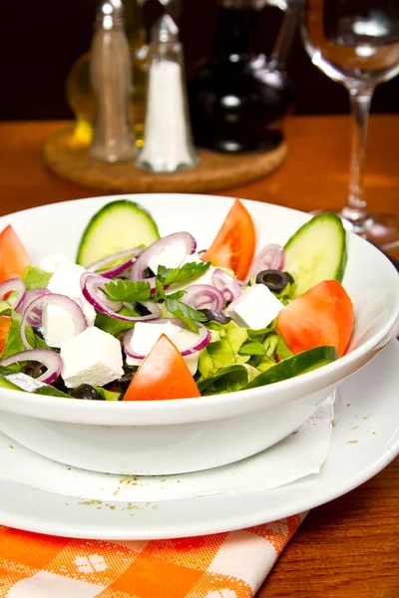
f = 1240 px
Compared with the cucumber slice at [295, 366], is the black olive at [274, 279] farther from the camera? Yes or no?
yes

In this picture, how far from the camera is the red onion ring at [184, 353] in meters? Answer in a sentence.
The distance between the lens and the red onion ring at [184, 353] is 0.549 m.

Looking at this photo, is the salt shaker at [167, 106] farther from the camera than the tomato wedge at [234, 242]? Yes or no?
yes

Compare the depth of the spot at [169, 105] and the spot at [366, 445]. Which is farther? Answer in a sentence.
Between the spot at [169, 105] and the spot at [366, 445], the object deeper in the scene is the spot at [169, 105].

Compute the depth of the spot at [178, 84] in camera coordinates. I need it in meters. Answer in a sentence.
The spot at [178, 84] lies at roughly 0.978 m from the camera.

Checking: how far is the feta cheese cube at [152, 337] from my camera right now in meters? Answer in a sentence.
The camera is separated from the feta cheese cube at [152, 337] by 0.555 m.

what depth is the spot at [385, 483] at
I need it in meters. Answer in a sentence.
The photo places the spot at [385, 483] at a depth of 0.569 m.

